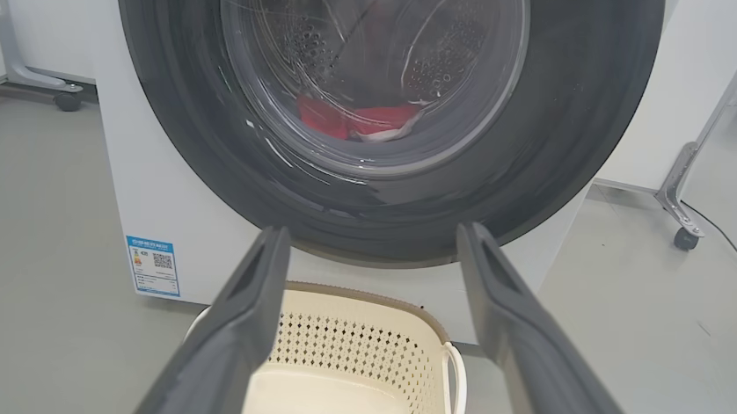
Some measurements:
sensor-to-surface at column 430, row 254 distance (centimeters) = 42.4
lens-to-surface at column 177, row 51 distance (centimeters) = 37.8
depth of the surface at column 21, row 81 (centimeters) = 92.4
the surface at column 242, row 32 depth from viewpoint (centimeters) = 40.2
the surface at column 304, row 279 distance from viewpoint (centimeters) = 55.5
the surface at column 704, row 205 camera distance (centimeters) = 117.6
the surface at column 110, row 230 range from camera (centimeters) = 71.3
